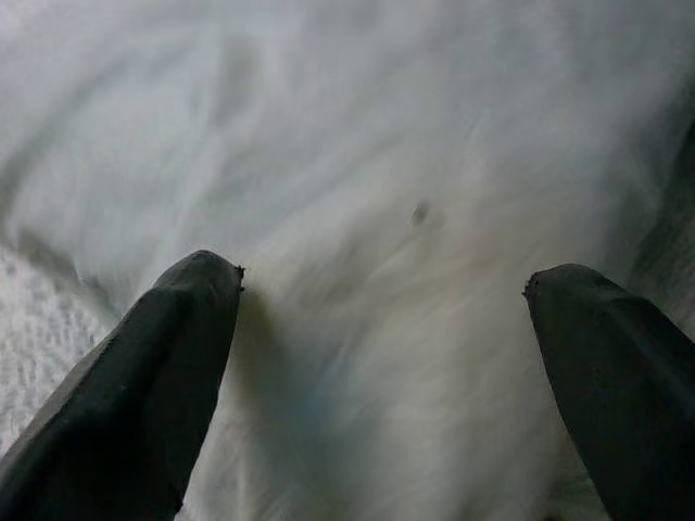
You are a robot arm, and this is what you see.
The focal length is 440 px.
point (204, 30) rearward offset from point (319, 491)	6 centimetres
sensor-to-point (421, 376) distance	10 centimetres
point (194, 433) observed depth	8 centimetres
point (628, 293) z-depth	8 centimetres
depth reading for point (375, 245)	11 centimetres
